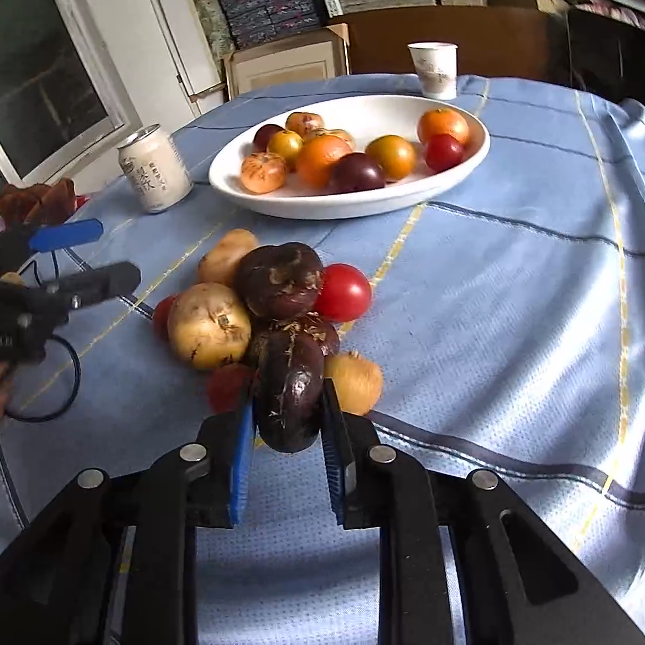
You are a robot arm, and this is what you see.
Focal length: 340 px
i wonder if the dark purple fruit at (291, 364) is wider than 4 cm
(Y/N)

N.

What is the longest dimension of the dark purple fruit at (291, 364)?

around 4 cm

I'm wondering how far the dark purple fruit at (291, 364) is from the dark brown fruit at (275, 279).

Estimated: 6 cm.

distance from camera to the white oval plate?

35 cm.

